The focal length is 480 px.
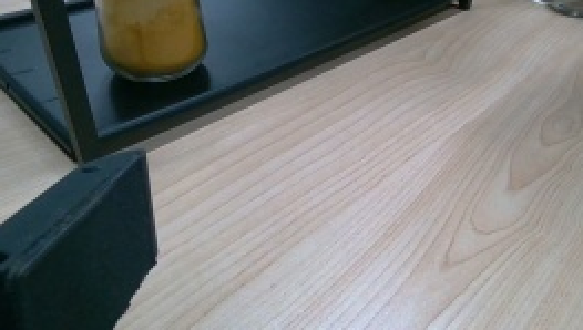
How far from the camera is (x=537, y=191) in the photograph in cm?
26.8

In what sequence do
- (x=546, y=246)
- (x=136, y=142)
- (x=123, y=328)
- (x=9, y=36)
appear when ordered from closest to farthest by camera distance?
(x=123, y=328) < (x=546, y=246) < (x=136, y=142) < (x=9, y=36)

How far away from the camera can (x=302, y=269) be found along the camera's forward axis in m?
0.225

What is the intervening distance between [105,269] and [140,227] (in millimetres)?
13

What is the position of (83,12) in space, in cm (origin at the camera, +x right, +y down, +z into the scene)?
(-18.2, -13.5, 42.9)

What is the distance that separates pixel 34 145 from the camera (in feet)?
0.983

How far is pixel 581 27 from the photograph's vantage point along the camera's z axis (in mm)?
470

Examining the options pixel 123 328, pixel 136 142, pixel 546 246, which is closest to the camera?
pixel 123 328

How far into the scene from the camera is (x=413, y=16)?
446 mm

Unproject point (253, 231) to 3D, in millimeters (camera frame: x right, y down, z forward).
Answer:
(-18, 33, 244)

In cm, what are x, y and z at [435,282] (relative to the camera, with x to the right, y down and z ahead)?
(6.6, 5.3, 21.8)

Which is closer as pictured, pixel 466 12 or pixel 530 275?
pixel 530 275

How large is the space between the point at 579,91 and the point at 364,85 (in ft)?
0.564

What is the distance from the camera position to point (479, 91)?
1.181ft

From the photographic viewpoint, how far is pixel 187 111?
12.32 inches

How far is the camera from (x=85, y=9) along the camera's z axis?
431mm

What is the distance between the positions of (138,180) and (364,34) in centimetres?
34.8

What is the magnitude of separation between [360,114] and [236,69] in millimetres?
96

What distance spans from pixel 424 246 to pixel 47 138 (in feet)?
0.763

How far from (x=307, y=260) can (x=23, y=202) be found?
5.91 inches

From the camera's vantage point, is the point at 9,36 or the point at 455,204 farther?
the point at 9,36

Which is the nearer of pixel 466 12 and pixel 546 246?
pixel 546 246

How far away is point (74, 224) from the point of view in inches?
2.78
